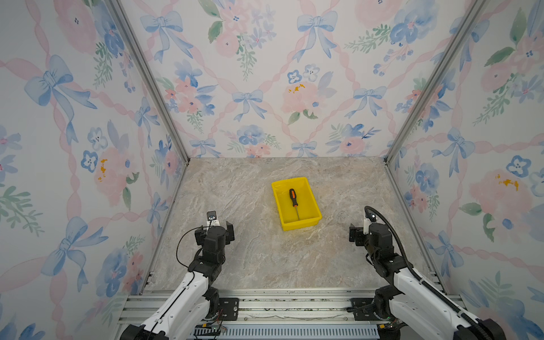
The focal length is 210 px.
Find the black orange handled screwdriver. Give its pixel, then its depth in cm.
(292, 193), 103.8 cm
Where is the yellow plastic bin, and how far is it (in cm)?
(309, 214), 99.9 cm
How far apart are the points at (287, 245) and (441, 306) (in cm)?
53.8
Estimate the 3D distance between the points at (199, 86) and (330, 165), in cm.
77.0
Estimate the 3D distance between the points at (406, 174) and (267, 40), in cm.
91.7
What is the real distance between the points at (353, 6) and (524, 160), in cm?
69.9
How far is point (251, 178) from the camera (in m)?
1.147
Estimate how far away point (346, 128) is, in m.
1.105
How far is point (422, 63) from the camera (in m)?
0.851
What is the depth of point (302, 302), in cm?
78.2
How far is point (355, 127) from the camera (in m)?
1.096
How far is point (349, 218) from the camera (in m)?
0.986
